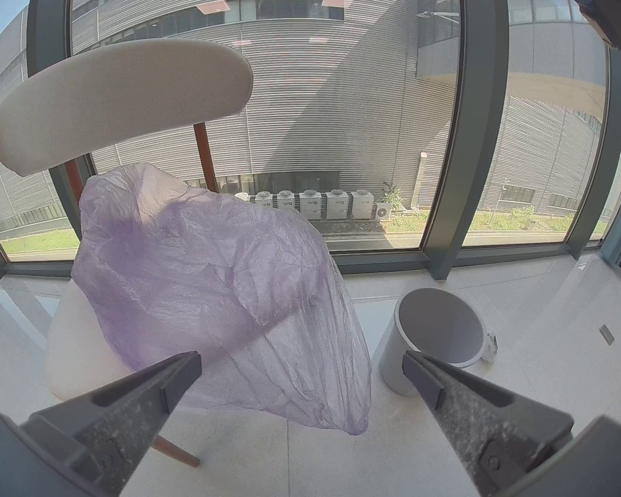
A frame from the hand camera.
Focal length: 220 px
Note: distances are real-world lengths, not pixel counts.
- If I drew a straight line from the spot at pixel column 448, row 113 to the spot at pixel column 439, row 272, how long would it be?
- Approximately 61.4 cm.
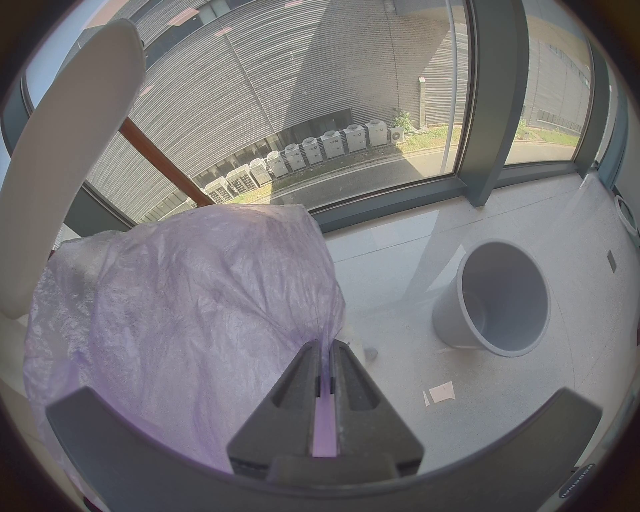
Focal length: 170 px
- If I drew a straight line from the spot at pixel column 400, row 320 to the spot at pixel column 460, row 320, how long would it be?
- Approximately 23.0 cm.
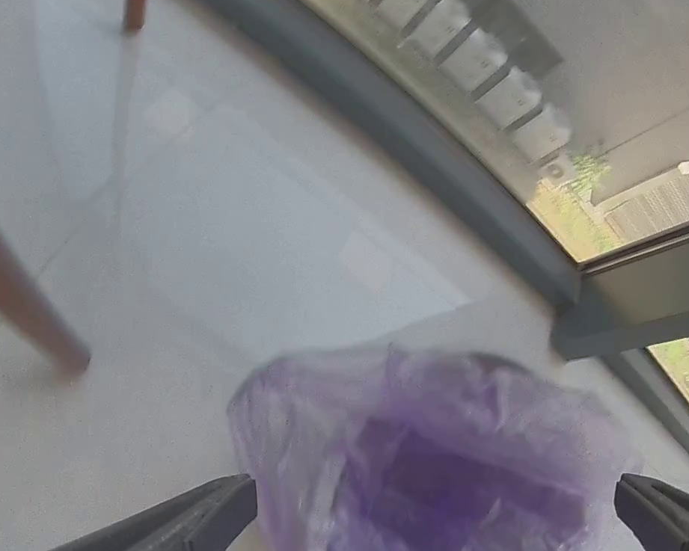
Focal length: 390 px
- If I drew a straight line from the spot at pixel column 683, row 72 to the spot at pixel column 488, row 318, how long would it be?
- Approximately 44.2 cm.
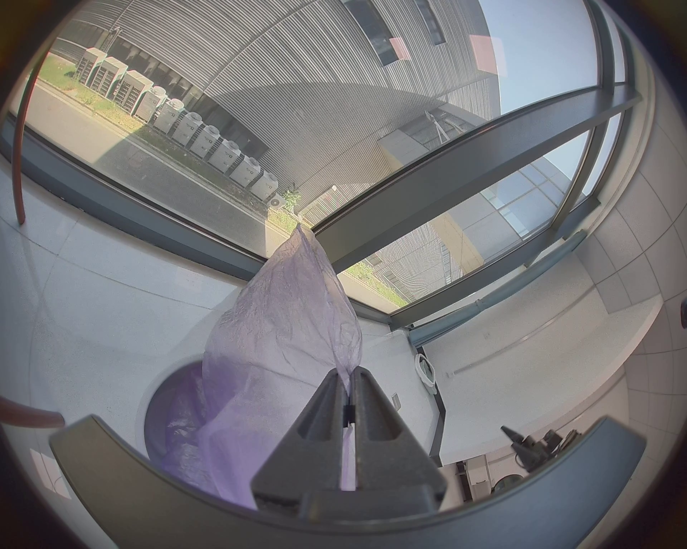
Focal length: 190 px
- If I drew a straight line from the spot at pixel column 497, row 389 to the spot at pixel column 316, row 173, how long would it be?
- Approximately 293.5 cm.
